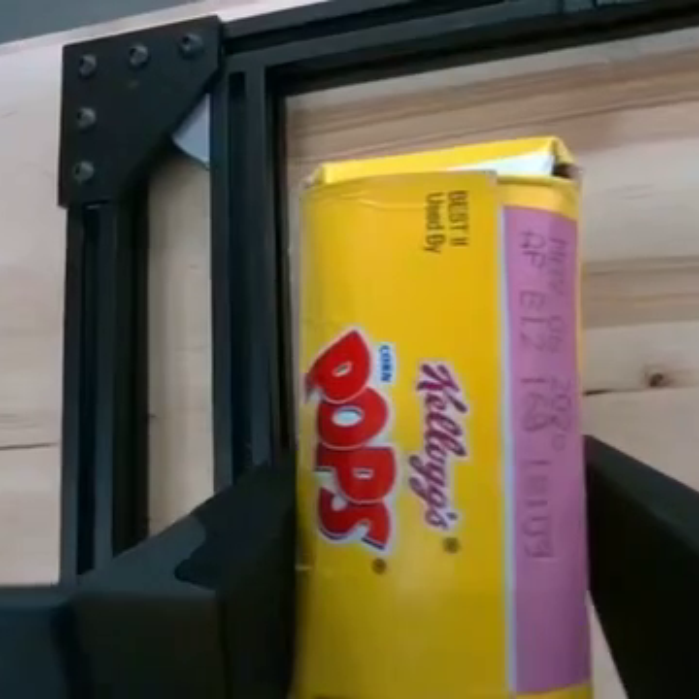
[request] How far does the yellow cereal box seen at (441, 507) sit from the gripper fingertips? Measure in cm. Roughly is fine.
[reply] 4 cm
